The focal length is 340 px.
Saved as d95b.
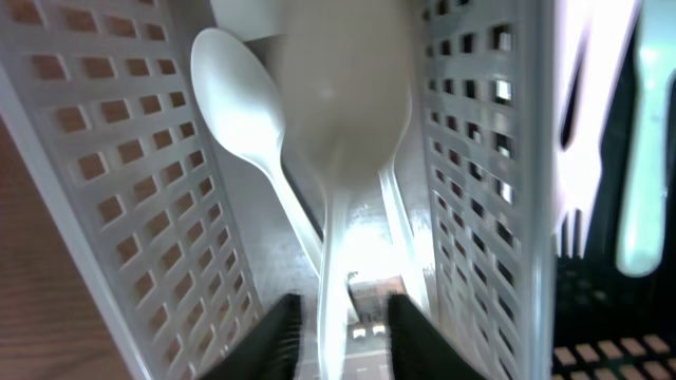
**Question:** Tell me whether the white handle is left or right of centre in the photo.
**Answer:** Right.

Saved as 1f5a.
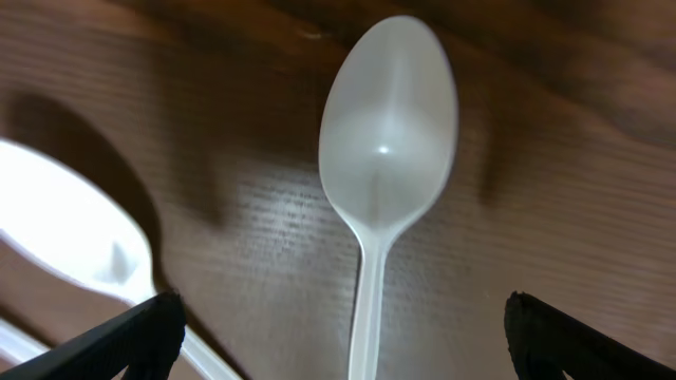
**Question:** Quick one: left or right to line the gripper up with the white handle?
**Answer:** Left.

